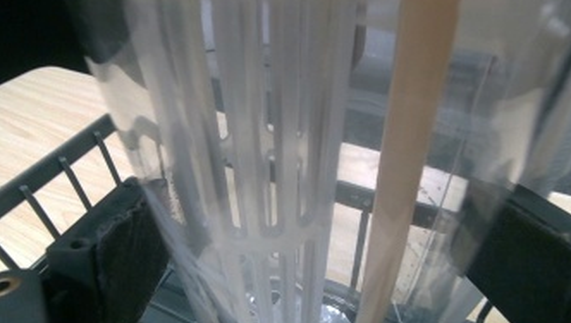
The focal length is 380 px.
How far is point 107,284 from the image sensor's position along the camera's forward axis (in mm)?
65

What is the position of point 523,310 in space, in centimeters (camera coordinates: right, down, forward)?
(4.6, 2.9, 7.3)

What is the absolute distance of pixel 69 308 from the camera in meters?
0.063

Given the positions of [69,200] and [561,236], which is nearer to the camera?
[561,236]

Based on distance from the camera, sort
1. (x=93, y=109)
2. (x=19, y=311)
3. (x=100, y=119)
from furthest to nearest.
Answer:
(x=93, y=109), (x=100, y=119), (x=19, y=311)

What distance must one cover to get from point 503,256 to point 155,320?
16.1 centimetres

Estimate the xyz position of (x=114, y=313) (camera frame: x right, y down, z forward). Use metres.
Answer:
(-0.031, 0.028, 0.067)

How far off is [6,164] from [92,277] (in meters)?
0.331

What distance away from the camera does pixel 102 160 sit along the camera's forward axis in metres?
0.319

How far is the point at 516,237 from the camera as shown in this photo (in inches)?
2.98

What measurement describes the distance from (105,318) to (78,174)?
10.97 inches

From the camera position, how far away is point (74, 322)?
6.4 cm

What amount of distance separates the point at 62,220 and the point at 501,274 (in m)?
0.282

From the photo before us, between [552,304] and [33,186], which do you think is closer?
[552,304]

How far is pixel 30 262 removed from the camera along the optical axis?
0.241 metres

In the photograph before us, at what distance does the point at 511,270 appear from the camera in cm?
7.6

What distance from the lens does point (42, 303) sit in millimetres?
54
